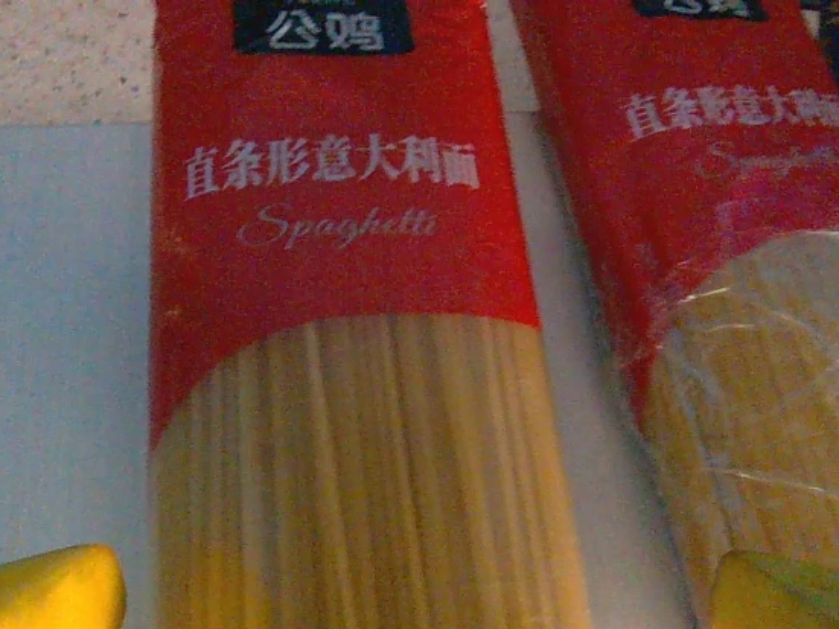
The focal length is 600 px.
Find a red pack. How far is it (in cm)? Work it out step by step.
Pixel: (334, 181)
Opposite edges: (153, 221), (519, 221)
Size in the image = 519 - 153 = 366 px
Real size ≈ 7.9 cm
Distance from the camera = focal length · real size / size in the image = 600 · 7.9 / 366 = 13.0 cm
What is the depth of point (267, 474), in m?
0.102
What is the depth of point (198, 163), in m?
0.121
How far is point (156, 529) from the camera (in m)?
0.109
